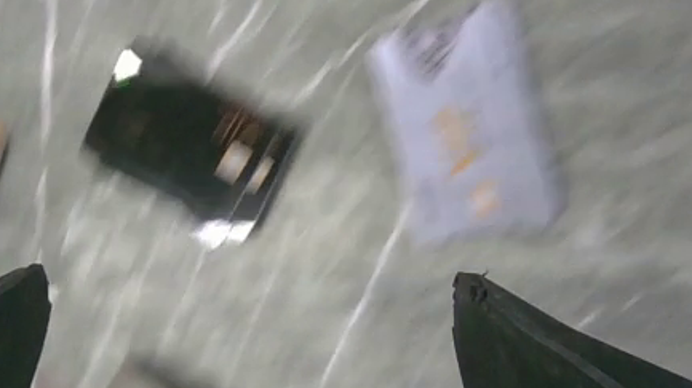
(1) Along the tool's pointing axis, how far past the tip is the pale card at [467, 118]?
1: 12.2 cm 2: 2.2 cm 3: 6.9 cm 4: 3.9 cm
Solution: 1
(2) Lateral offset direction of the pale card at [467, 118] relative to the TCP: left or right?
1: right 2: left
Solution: 1
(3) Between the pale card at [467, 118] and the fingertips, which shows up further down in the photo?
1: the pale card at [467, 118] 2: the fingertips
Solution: 2
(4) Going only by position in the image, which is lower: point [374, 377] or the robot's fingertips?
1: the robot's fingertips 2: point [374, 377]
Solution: 2
